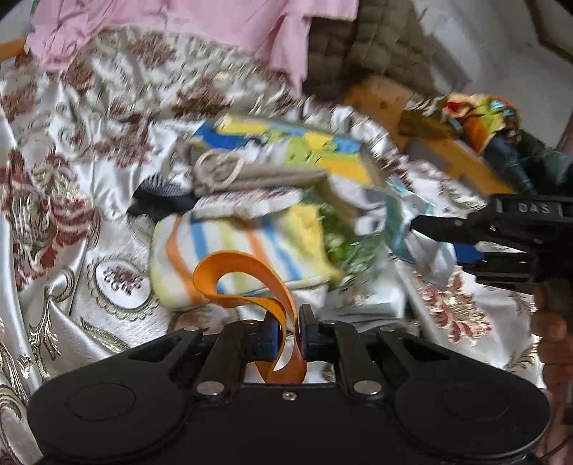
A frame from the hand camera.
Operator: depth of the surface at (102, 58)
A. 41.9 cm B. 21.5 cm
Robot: A.
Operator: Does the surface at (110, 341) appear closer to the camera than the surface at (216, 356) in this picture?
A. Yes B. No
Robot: B.
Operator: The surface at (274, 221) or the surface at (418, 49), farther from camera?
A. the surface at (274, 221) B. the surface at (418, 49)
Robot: B.
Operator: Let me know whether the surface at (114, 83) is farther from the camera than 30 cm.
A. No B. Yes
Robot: B.
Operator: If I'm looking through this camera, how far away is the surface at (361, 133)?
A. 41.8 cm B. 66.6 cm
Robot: B.
